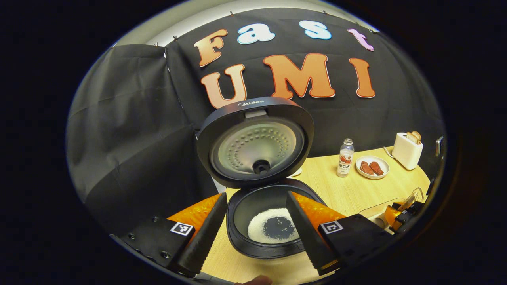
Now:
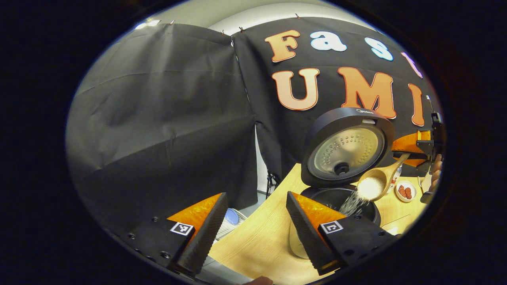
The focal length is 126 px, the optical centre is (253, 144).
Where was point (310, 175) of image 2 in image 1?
[228, 180]
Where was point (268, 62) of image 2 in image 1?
[197, 68]
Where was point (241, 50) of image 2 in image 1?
[172, 60]
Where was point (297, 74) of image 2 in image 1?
[223, 74]
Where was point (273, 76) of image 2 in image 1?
[202, 80]
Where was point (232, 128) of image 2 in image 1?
[170, 142]
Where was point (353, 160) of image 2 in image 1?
[270, 155]
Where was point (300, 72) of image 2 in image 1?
[226, 71]
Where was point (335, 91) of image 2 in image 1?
[263, 83]
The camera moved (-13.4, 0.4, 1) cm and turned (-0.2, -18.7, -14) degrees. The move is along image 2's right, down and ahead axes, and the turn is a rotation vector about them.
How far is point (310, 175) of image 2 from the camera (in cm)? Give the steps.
Match in image 1: (228, 180)
Lens distortion: too large to triangulate
Depth by eye: about 29.9 cm
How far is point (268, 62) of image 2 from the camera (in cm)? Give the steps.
Match in image 1: (197, 68)
Lens distortion: too large to triangulate
Depth by eye: about 81.7 cm
